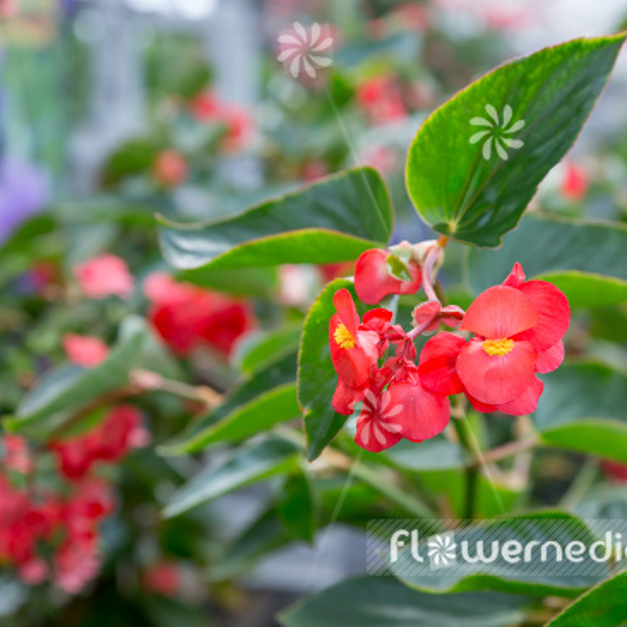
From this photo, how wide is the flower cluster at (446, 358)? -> ~0.069 meters
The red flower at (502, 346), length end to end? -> ~0.046 meters
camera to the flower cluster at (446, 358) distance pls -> ~0.317 meters
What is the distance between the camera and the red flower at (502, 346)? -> ~0.312 meters
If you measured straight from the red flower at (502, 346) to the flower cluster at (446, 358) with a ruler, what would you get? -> ~0.018 meters
